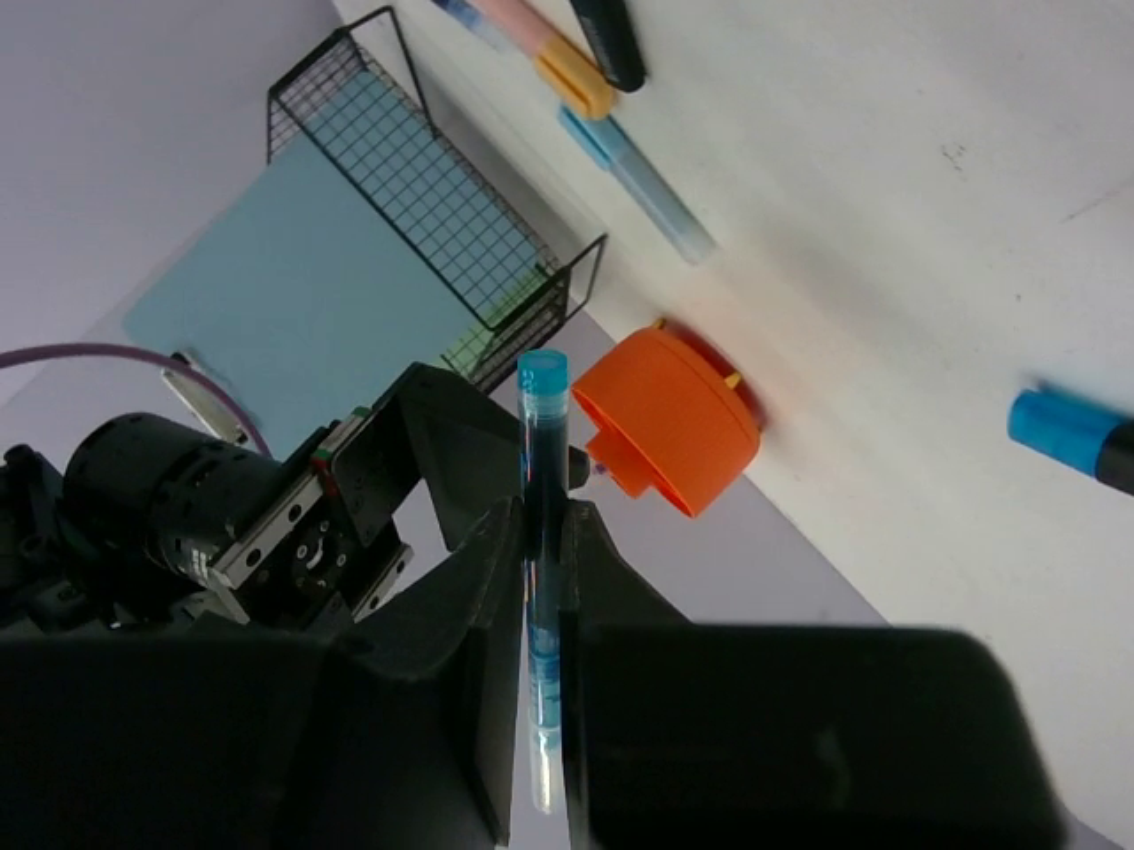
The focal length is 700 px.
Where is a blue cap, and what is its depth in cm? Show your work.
Pixel: (1065, 429)
Edges: (1049, 455), (1075, 399)
Span in pixels = sqrt((1075 - 1049)**2 + (455 - 399)**2) = 62 px
True span ~ 2.1 cm
Depth = focal length * true span / span in pixels = 700 * 2.1 / 62 = 23.7 cm
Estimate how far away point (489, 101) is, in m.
0.515
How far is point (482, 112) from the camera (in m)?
0.551
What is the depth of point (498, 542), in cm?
11.1
